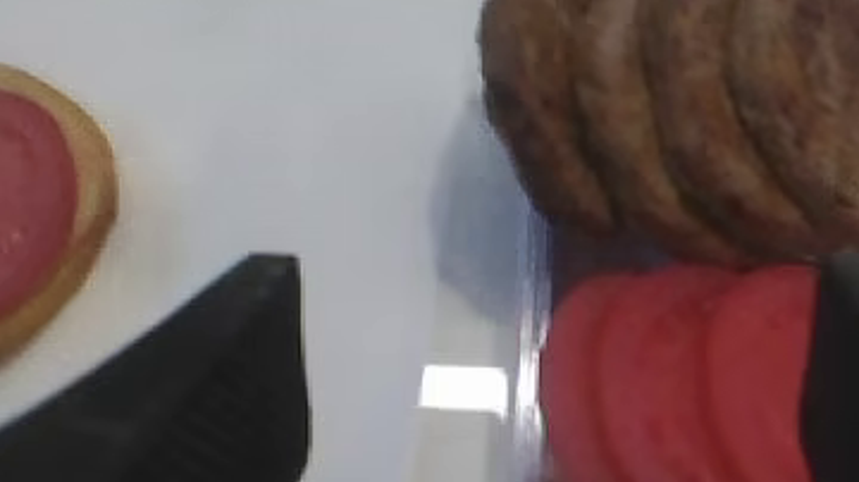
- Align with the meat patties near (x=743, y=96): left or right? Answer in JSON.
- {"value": "right"}
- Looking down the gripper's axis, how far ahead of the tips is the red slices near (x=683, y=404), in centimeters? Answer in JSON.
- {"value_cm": 13.7}
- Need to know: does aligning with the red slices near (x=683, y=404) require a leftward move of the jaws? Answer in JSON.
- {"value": false}
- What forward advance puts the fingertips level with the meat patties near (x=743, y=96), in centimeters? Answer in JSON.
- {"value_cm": 18.6}
